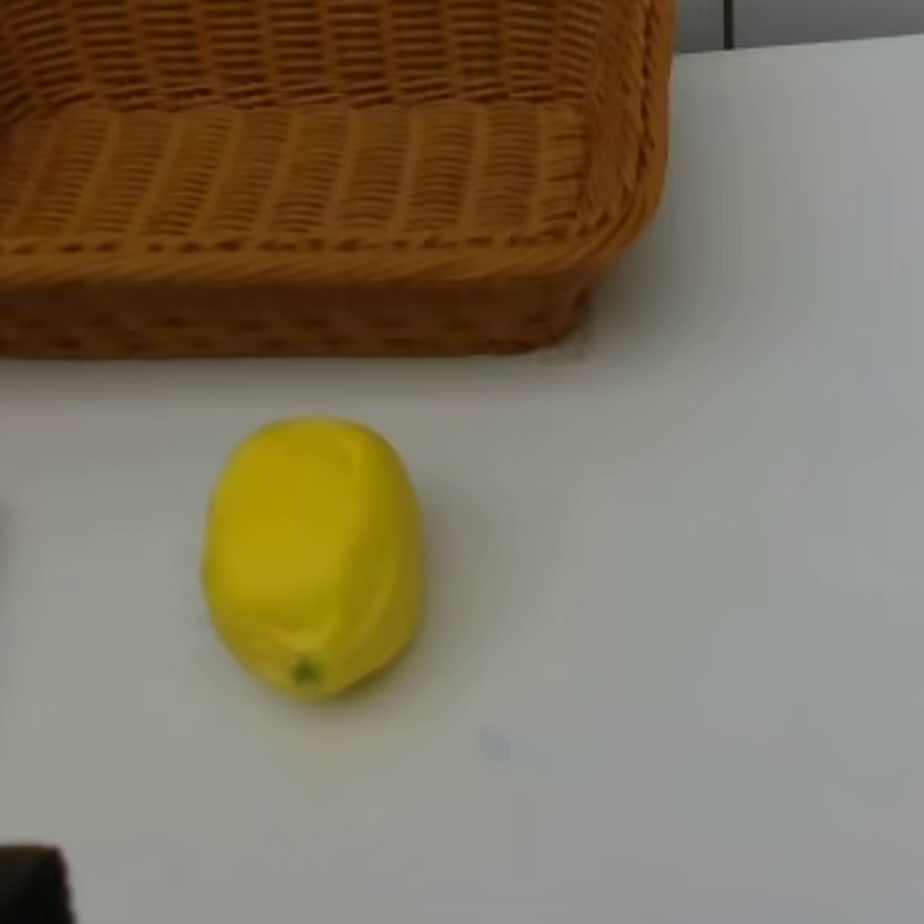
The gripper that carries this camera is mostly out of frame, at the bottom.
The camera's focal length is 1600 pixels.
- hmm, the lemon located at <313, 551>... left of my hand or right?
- Left.
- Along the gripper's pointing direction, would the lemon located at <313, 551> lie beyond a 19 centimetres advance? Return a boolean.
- True
